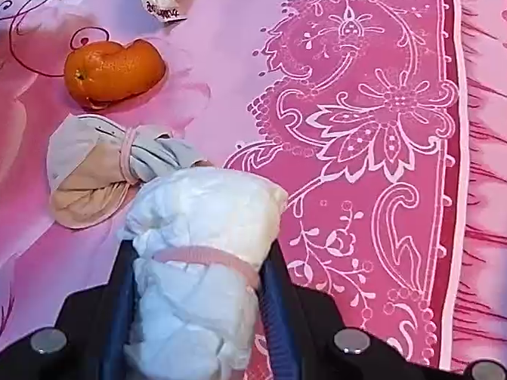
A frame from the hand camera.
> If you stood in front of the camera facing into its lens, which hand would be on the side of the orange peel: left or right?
Right
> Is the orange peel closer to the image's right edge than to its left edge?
No
